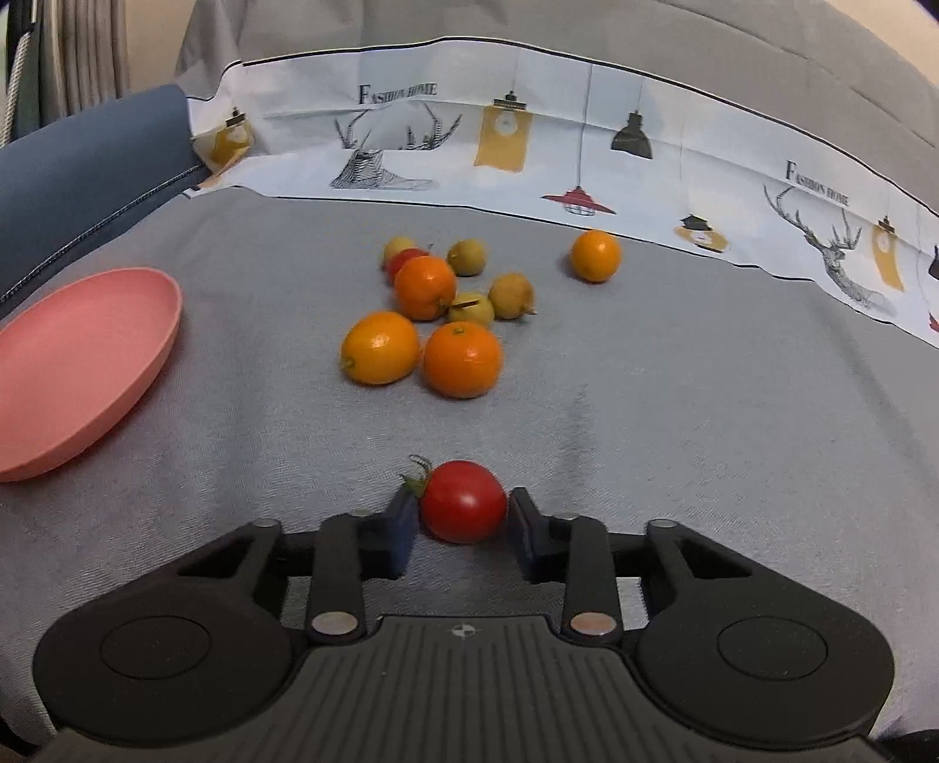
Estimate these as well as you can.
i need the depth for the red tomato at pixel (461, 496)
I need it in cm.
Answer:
13.1 cm.
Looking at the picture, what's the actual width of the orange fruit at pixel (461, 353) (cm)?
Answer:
3.7 cm.
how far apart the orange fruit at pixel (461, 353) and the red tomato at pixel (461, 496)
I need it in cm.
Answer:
9.0 cm.
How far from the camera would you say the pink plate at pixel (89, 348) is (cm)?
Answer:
21.2 cm.
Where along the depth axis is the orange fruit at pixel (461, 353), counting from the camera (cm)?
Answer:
20.5 cm.
